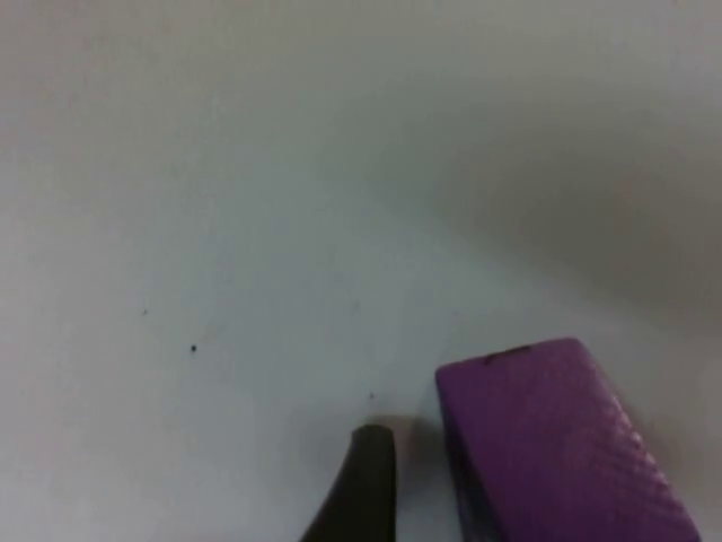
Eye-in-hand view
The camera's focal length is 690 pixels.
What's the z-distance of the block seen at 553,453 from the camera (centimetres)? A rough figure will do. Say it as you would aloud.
Eleven centimetres
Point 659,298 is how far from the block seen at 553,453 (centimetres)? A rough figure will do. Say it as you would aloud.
Four centimetres
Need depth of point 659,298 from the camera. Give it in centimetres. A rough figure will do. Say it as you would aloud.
Thirteen centimetres
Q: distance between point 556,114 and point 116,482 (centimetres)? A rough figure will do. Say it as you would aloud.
Ten centimetres
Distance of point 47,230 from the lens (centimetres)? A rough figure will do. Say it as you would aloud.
Eleven centimetres
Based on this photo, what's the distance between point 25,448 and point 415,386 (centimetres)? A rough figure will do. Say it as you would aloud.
Seven centimetres
